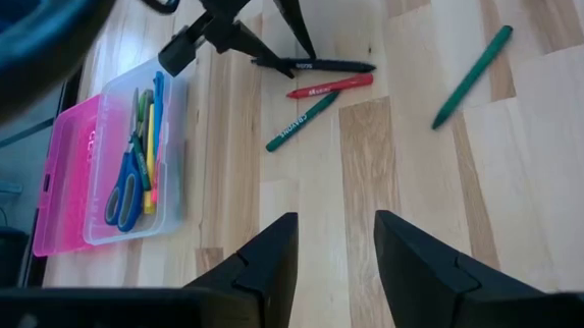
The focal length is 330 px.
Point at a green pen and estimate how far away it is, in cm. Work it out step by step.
Location: (320, 106)
Edge pixels: (267, 150), (338, 91)
Span in pixels = sqrt((338 - 267)**2 + (150 - 91)**2) = 92 px
Physical span ~ 8.9 cm
Distance from the camera = focal length * physical span / span in pixels = 330 * 8.9 / 92 = 31.9 cm
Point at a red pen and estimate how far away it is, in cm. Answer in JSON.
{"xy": [363, 79], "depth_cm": 29.0}
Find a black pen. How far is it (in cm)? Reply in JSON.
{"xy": [307, 64], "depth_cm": 32.3}
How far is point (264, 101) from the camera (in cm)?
34.6
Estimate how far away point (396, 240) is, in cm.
8.4
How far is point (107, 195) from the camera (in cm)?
41.2
